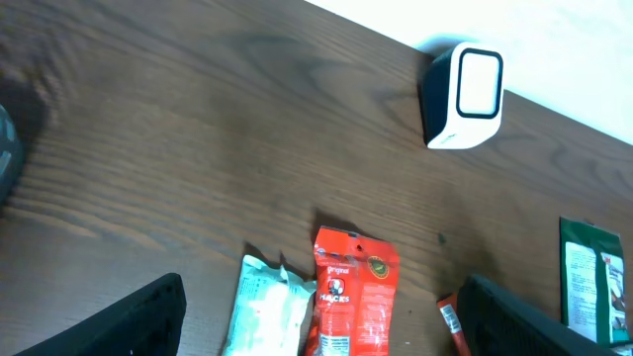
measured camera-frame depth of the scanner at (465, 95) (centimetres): 39.8
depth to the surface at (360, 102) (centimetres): 43.2
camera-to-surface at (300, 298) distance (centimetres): 32.3
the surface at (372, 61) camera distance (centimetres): 45.2
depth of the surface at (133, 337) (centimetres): 7.4
